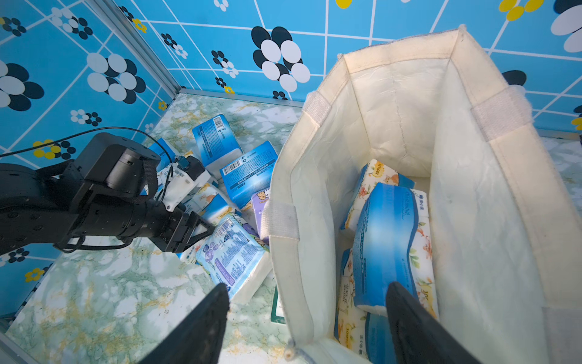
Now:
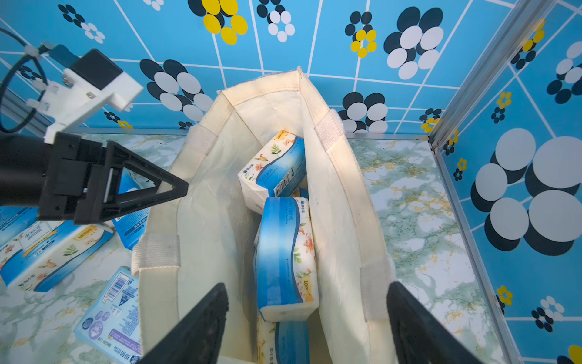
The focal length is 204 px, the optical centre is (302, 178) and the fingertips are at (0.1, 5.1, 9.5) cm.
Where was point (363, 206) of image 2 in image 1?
[558, 226]
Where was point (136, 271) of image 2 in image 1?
[266, 236]
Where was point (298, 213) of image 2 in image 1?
[416, 209]
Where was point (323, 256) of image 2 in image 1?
[445, 266]
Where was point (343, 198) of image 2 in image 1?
[509, 207]
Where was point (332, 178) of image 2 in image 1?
[490, 177]
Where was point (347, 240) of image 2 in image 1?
[508, 262]
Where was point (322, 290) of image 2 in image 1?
[442, 306]
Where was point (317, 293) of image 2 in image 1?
[437, 308]
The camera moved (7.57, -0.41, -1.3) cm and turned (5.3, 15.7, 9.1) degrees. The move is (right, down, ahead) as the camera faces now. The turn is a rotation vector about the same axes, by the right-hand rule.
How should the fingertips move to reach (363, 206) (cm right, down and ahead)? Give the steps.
Same point in image 1: (558, 226)
Lens distortion: small
Corrected for the turn = (558, 226) rotated by (-5.3, -15.7, -9.1) degrees = (456, 204)
Parallax in x = 456 - 363 = 93 px
Pixels from centre = 456 - 302 = 154 px
Depth = (focal length * move right - pixels from centre * move ahead) / parallax = (204 * 7.57 - 154 * (-1.3)) / 93 = (1544.28 - (-200.2)) / 93 = 1744.48 / 93 = 18.8 cm
Right of the camera ~ 5.6 cm
Down from the camera ~ 2.4 cm
From the fingertips = (right, down, depth) - fingertips = (5.6, 2.4, 18.8) - (0.1, 5.1, 9.5) = (5.5, -2.7, 9.3) cm
If I closed now, would that point be between the fingertips? no
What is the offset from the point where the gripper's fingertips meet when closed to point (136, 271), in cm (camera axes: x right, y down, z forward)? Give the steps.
Same point in image 1: (266, 236)
Lens distortion: small
Corrected for the turn = (266, 236) rotated by (-5.3, -15.7, -9.1) degrees = (215, 274)
Parallax in x = 215 - 136 = 79 px
Pixels from centre = 215 - 302 = -87 px
Depth = (focal length * move right - pixels from centre * move ahead) / parallax = (204 * 7.57 - (-87) * (-1.3)) / 79 = (1544.28 - 113.1) / 79 = 1431.18 / 79 = 18.1 cm
Right of the camera ~ -14.8 cm
Down from the camera ~ 7.8 cm
From the fingertips = (right, down, depth) - fingertips = (-14.8, 7.8, 18.1) - (0.1, 5.1, 9.5) = (-14.9, 2.7, 8.6) cm
If I closed now, would that point be between the fingertips? no
